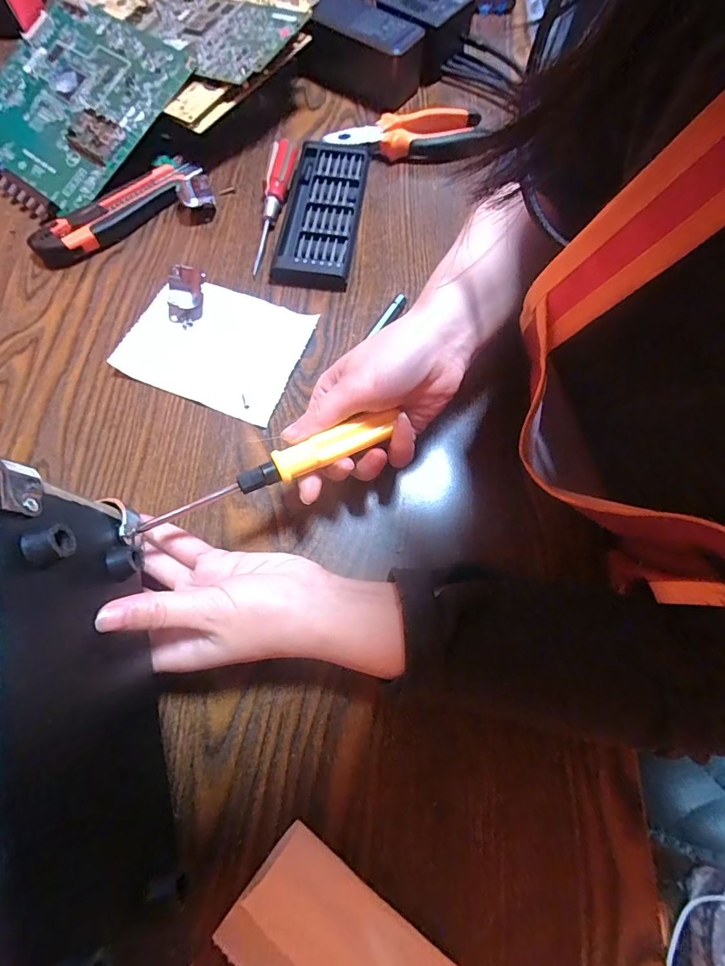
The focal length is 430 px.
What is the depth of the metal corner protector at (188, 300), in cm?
35.4
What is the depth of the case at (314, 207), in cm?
39.3
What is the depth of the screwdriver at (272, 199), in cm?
39.1
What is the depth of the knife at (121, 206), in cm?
38.6
